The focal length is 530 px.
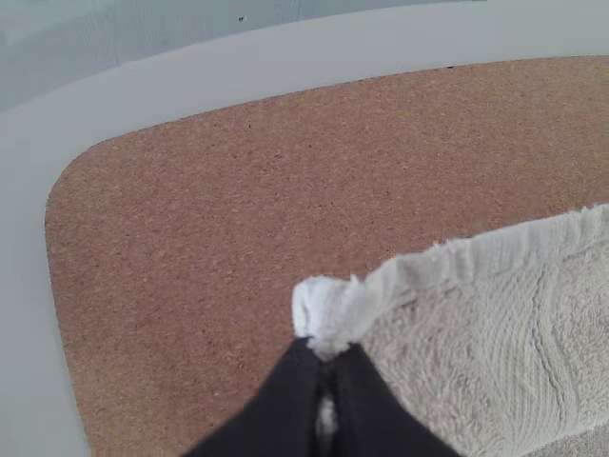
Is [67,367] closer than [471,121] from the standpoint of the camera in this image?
Yes

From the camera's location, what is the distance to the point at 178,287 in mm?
216

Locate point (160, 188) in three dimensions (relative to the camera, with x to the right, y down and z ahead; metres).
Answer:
(-0.076, -0.023, 0.228)

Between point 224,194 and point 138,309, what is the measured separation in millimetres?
64

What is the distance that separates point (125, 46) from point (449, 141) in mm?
470

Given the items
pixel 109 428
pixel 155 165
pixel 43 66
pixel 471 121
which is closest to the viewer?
pixel 109 428

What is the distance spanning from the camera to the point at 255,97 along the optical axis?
9.80 inches

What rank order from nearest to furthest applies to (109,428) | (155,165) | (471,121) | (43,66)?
(109,428) → (155,165) → (471,121) → (43,66)

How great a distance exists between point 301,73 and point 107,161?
10.6cm

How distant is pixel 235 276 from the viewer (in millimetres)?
219

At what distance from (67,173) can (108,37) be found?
1.299 feet

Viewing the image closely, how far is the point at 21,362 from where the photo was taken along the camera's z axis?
0.199 meters

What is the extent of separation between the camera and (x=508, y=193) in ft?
0.796

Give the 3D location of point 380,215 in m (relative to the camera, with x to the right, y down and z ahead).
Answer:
(0.023, -0.010, 0.233)

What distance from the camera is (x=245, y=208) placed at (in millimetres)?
229

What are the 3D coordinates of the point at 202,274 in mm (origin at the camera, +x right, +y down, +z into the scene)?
(-54, 16, 218)

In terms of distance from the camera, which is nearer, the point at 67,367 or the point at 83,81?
the point at 67,367

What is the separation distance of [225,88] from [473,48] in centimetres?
13.9

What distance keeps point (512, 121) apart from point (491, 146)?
22mm

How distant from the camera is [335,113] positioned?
0.247 metres

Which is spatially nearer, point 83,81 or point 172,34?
point 83,81

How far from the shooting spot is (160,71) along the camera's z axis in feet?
0.821

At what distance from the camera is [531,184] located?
0.245m
